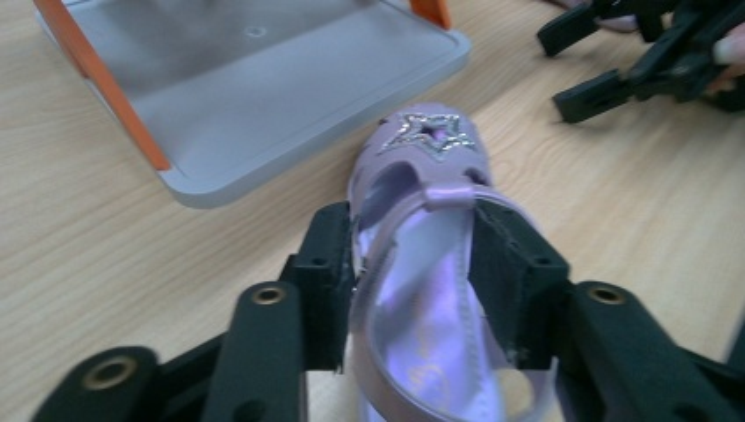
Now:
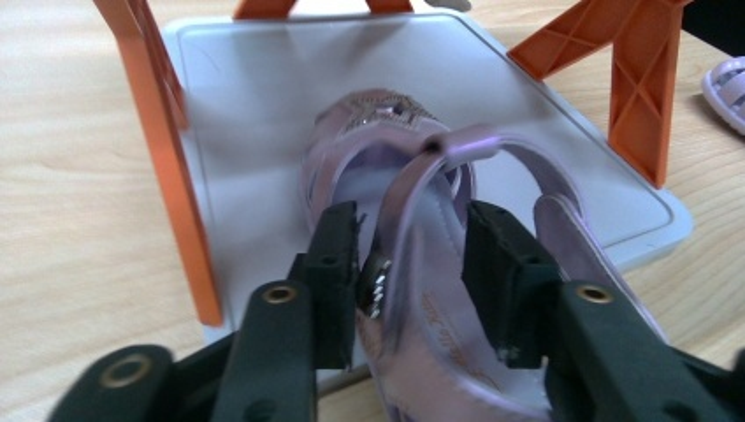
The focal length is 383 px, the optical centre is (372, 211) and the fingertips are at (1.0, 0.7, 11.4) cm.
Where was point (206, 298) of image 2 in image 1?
[151, 150]
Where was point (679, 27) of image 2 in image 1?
out of view
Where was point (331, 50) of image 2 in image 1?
out of view
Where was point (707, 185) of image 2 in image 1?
[486, 23]
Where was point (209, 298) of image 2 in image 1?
[155, 151]
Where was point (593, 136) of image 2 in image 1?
[401, 9]
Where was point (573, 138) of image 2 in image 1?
[388, 15]
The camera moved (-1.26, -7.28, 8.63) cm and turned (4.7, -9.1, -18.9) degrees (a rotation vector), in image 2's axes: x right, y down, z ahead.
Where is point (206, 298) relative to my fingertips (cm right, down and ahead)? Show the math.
In image 1: (151, 150)
Lens distortion: small
Without the rotation = (151, 150) rotated by (-4.7, 9.1, 18.9) degrees = (251, 131)
Shift in y = 131 − 298 = -167 px
Pixels from centre = 131 − 211 = -80 px
Depth = (focal length × move down − pixels from centre × move ahead) / shift = (383 × (-7.28) − (-80) × 8.63) / (-167) = (-2788.24 − (-690.4)) / (-167) = -2097.84 / (-167) = 12.6 cm
Right of the camera = (x − centre x) × depth / focal length = (206 − 372) × 12.6 / 383 = -5.5 cm
Down from the camera = (y − centre y) × depth / focal length = (298 − 211) × 12.6 / 383 = 2.9 cm
From the fingertips = (right, down, depth) − fingertips = (-5.5, 2.9, 12.6) − (1.0, 0.7, 11.4) = (-6.5, 2.2, 1.2) cm
Between the fingers? no
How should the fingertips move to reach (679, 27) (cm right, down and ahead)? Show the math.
In image 1: out of view, so can't triangulate
Depth ≈ 18.7 cm
Right of the camera ≈ 15.1 cm
Down from the camera ≈ -9.1 cm
From the fingertips = (right, down, depth) − fingertips = (15.1, -9.1, 18.7) − (1.0, 0.7, 11.4) = (14.1, -9.8, 7.3) cm
Between the fingers? no
